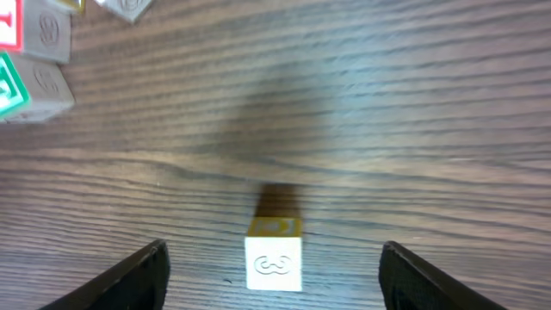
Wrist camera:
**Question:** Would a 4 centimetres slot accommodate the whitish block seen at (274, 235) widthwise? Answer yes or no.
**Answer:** Yes

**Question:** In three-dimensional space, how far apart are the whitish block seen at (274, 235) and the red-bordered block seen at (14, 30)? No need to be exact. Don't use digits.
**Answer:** Seventeen centimetres

